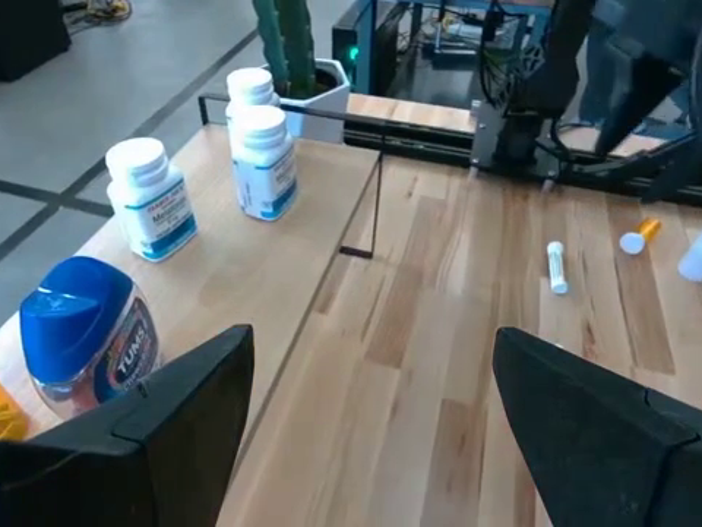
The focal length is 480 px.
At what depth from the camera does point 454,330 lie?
514 millimetres

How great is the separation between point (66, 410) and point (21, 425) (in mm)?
57

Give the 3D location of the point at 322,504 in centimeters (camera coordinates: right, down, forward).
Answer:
(-2.4, 19.8, 38.7)

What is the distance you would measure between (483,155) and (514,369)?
0.661 metres

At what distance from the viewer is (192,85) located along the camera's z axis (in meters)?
2.777

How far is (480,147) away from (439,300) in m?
0.302

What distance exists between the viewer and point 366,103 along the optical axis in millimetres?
870

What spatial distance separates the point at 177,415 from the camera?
65mm

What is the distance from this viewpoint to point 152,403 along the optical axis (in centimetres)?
6.7

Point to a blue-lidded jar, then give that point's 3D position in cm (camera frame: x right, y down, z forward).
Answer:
(82, 330), at (-12.8, 3.2, 22.2)

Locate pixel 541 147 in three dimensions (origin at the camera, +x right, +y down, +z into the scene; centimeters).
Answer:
(27.9, -17.0, 69.8)

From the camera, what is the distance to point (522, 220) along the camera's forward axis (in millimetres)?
646

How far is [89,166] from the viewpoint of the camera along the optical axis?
7.143ft

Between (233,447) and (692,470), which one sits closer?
(692,470)

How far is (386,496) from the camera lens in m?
0.392

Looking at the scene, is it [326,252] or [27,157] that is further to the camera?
[27,157]

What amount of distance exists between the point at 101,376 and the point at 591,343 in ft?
1.533

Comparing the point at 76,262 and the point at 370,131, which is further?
the point at 370,131
